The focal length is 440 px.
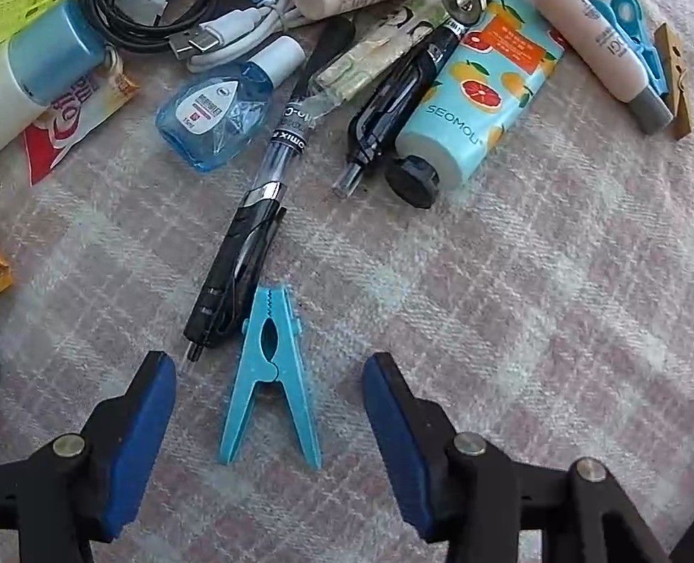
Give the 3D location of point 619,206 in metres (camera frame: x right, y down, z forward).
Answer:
(0.102, -0.025, 0.137)

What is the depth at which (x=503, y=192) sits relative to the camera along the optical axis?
0.136 metres

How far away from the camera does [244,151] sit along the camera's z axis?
135 mm

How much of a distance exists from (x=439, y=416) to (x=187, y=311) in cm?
8.2

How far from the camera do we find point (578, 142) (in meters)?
0.140

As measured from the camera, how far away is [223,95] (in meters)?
0.122

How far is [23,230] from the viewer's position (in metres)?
0.131

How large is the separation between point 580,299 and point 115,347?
155 millimetres

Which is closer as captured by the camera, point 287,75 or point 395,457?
point 395,457

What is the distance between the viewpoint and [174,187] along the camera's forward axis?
13.4cm

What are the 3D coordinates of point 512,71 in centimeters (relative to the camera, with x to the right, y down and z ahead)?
(6.0, -6.9, 13.0)

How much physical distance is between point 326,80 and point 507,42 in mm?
72

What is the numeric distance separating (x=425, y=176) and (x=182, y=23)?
0.342ft

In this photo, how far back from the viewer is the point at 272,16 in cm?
13.1

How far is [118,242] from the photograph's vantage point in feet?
0.433

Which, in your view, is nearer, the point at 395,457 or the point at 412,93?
the point at 395,457

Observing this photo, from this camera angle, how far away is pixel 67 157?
0.134 m

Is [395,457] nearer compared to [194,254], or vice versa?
[395,457]

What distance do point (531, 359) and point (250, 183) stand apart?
10.7 cm

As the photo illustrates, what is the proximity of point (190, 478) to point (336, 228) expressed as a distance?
3.64 inches

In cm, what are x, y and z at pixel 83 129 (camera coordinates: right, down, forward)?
(-9.5, -5.5, 13.1)
